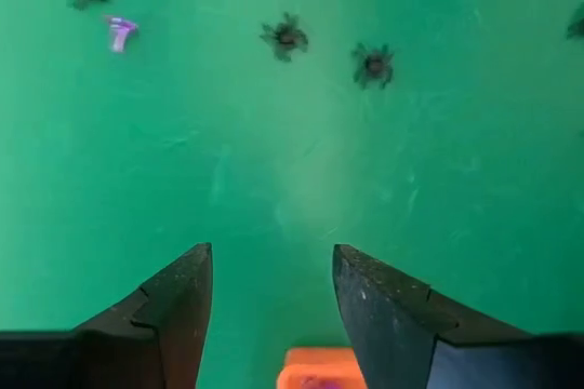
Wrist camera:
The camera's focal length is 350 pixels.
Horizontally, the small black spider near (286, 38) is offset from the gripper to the right.
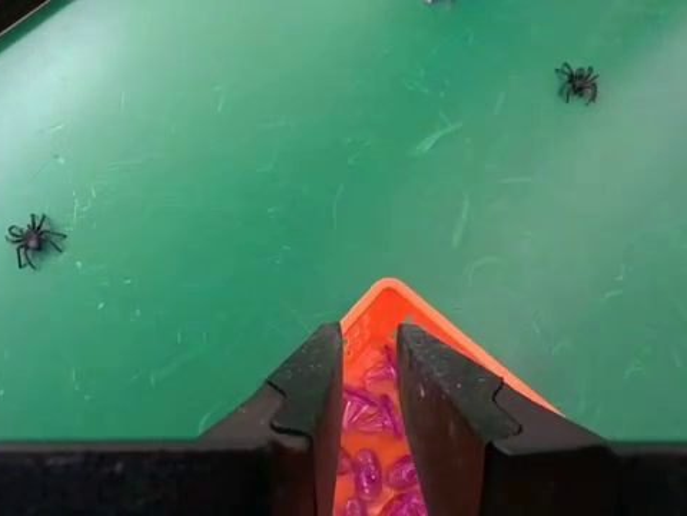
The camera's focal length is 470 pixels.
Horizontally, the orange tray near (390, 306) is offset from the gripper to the right.
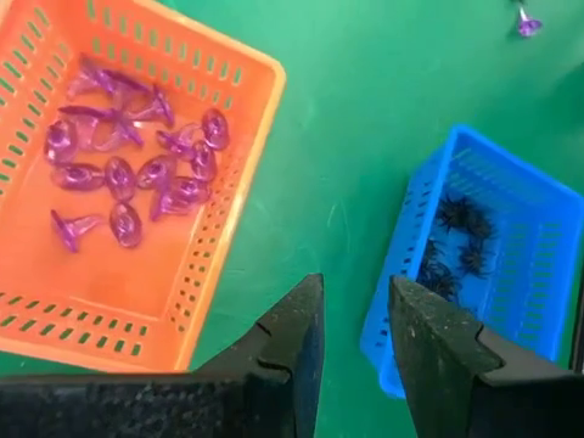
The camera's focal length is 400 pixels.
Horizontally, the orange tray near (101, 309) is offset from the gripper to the left.
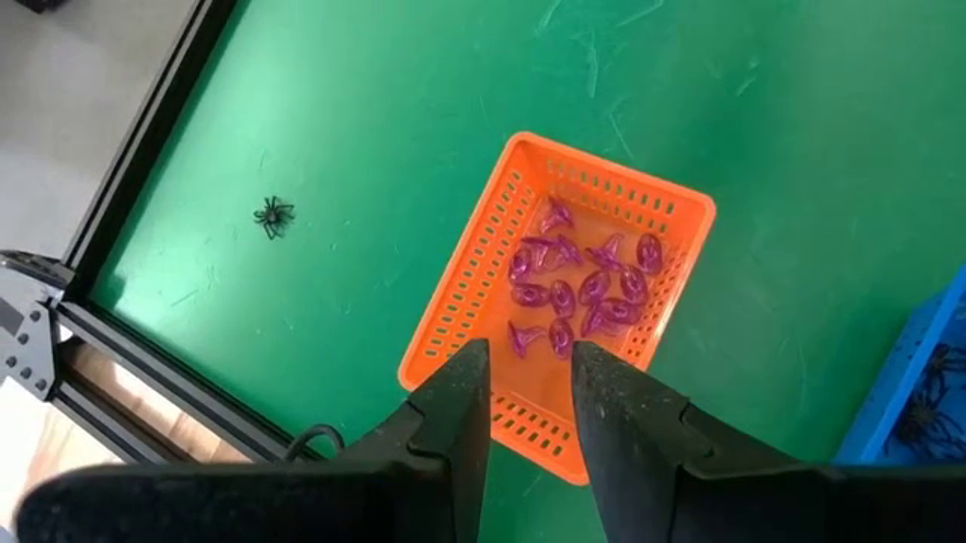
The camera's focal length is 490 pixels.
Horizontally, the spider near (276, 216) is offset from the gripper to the left.
